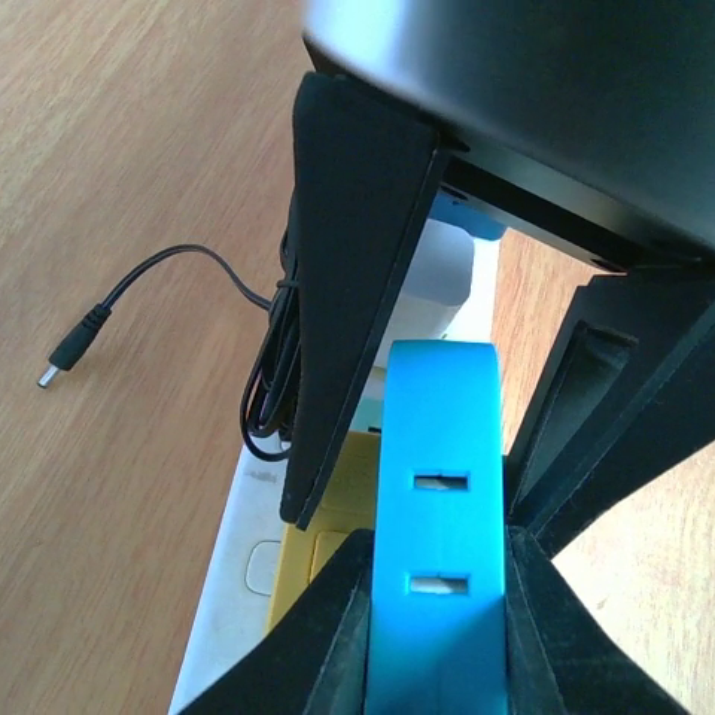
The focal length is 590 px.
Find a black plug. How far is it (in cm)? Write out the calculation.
Pixel: (72, 349)
Edge pixels: (41, 387), (105, 306)
Apparent size = sqrt((105 - 41)^2 + (387 - 306)^2) = 103 px
Actual size ≈ 3.5 cm
Distance = focal length * actual size / apparent size = 590 * 3.5 / 103 = 20.0 cm
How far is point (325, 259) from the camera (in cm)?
8.5
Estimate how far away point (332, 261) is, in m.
0.085
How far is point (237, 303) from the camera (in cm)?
23.6
